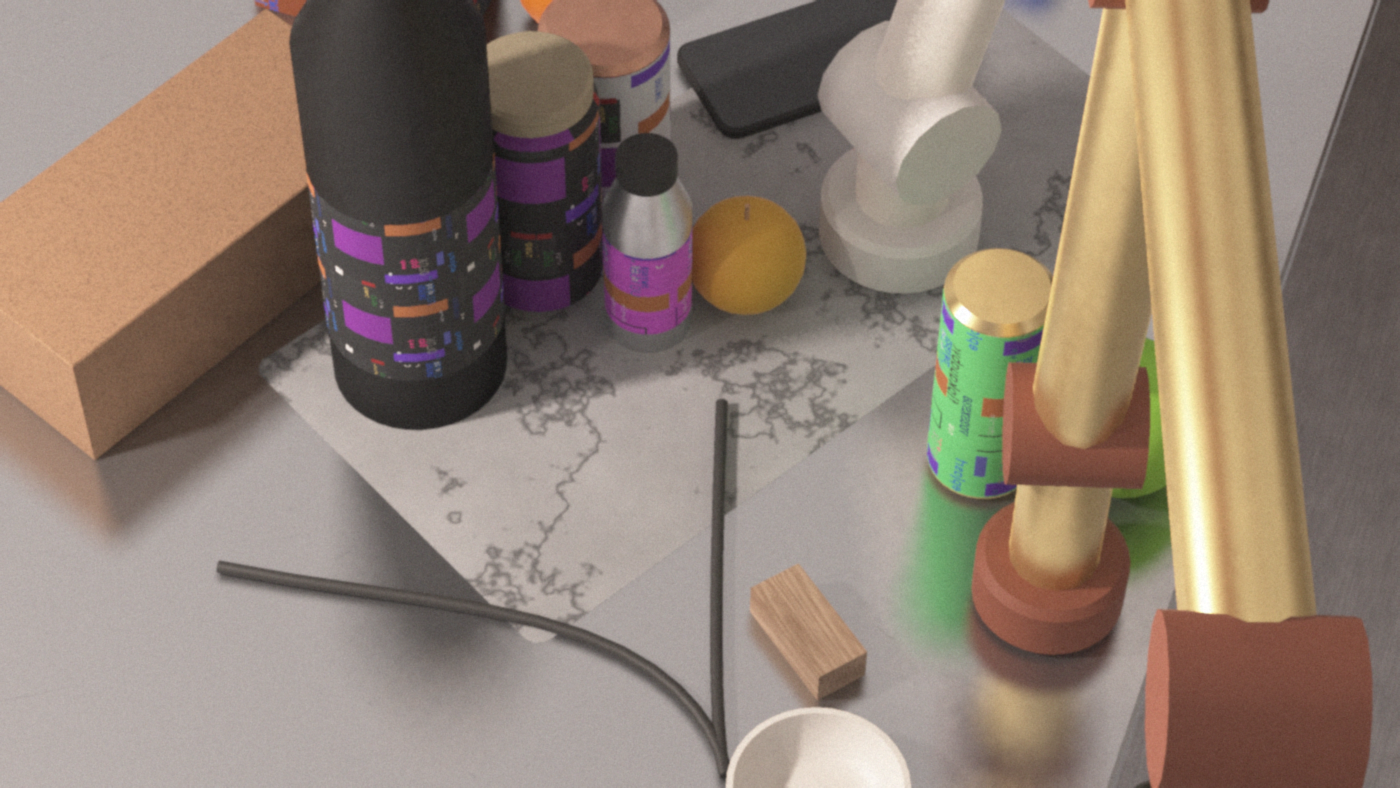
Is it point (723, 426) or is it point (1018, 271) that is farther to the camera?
point (723, 426)

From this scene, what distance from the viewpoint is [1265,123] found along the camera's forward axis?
1699 mm

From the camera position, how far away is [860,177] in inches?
62.97

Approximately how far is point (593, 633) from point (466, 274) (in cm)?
18.0

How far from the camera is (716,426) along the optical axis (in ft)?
5.130

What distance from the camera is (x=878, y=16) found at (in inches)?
68.32

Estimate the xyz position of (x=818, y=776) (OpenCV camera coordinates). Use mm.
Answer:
(54, 175, 1442)

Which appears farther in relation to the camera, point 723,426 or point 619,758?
point 723,426

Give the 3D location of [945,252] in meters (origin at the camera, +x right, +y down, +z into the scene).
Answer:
(0.125, -0.072, 1.602)

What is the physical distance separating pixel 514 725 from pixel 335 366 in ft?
0.723

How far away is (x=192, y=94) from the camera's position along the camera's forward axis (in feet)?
5.266

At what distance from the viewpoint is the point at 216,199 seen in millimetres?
1561

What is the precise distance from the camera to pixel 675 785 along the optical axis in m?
1.443

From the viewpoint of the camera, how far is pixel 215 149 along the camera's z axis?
1582 millimetres

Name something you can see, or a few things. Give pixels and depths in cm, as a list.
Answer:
- bottle (647,247): 153.4 cm

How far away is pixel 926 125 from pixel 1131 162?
0.350 m

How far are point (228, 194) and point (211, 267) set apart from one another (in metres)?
0.044

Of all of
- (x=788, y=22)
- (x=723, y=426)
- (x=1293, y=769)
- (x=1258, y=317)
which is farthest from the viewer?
(x=788, y=22)
